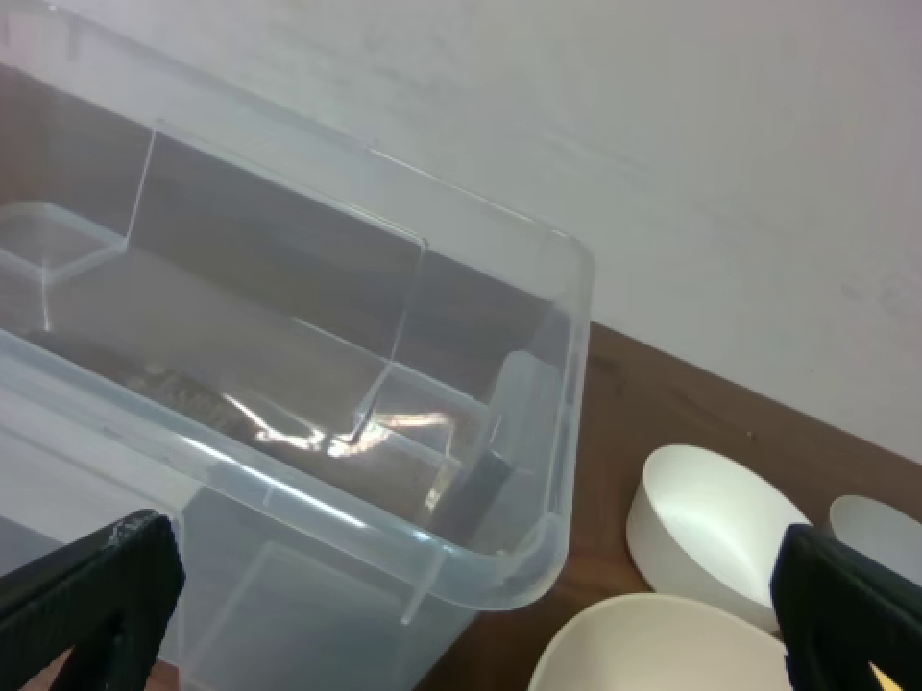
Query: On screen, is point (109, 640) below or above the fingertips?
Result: Below
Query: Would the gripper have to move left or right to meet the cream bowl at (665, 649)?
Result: Right
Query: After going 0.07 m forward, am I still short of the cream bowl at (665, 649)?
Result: Yep
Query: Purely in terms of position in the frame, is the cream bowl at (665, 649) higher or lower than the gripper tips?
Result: Lower
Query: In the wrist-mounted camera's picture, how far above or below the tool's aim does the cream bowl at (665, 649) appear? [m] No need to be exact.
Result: 0.15 m down
